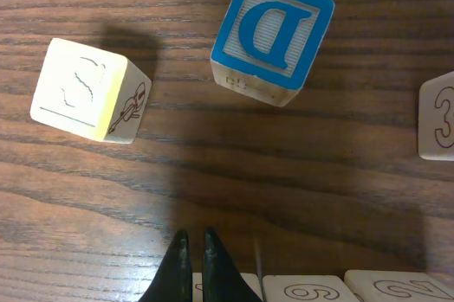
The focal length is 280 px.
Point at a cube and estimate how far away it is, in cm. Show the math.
Pixel: (444, 92)
Endpoints: (442, 75), (442, 159)
Size in the image = 159 - 75 = 84 px
Actual size: about 2.9 cm
Depth = focal length * actual size / size in the image = 280 * 2.9 / 84 = 9.7 cm
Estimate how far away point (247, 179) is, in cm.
11.6
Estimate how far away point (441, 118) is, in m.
0.09
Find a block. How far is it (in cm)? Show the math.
Pixel: (93, 86)
Endpoints: (79, 135), (104, 50)
Size in the image = sqrt((104 - 79)^2 + (135 - 50)^2) = 89 px
Actual size: about 3.0 cm
Depth = focal length * actual size / size in the image = 280 * 3.0 / 89 = 9.4 cm
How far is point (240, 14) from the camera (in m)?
0.09
